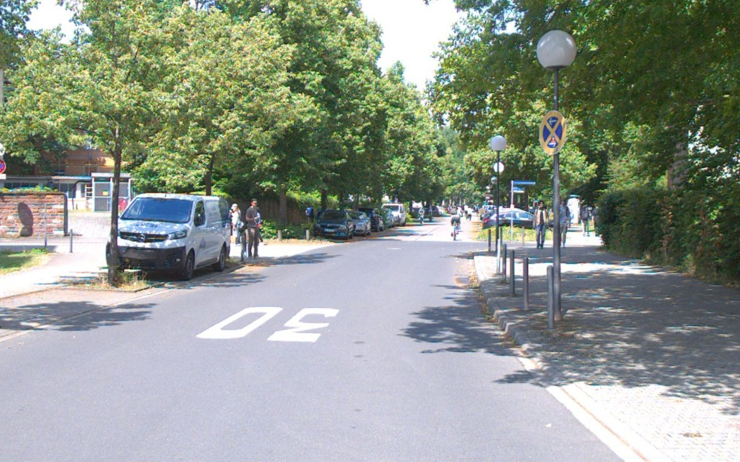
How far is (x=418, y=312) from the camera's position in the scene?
14.7 metres

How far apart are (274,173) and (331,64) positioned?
6.74 m

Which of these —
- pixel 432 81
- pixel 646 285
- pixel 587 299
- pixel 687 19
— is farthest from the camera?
pixel 432 81

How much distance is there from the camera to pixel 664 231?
1037 inches

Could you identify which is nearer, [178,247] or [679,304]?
[679,304]

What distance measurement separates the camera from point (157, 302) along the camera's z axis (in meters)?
16.0

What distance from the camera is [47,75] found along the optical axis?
694 inches

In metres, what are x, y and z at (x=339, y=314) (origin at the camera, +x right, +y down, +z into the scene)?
(-0.46, 1.19, 14.21)

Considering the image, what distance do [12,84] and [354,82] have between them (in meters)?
27.3

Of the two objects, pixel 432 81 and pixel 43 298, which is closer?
pixel 43 298

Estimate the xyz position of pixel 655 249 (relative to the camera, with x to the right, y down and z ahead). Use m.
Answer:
(7.98, 0.48, 26.75)

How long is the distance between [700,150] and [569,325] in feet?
84.6

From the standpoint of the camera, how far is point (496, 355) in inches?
409

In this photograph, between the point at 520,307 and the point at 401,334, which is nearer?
the point at 401,334

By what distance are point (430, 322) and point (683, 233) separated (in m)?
11.2

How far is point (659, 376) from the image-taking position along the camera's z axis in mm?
8899

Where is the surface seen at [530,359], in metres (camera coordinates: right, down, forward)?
(1.72, 1.31, 10.22)

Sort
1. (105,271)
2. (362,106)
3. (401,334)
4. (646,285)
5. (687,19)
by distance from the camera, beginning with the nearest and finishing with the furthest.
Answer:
(687,19) < (401,334) < (646,285) < (105,271) < (362,106)

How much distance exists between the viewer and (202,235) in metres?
22.6

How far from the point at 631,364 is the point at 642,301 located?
598 cm

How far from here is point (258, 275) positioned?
23.1 metres

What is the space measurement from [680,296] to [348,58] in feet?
102

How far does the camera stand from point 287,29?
140 feet
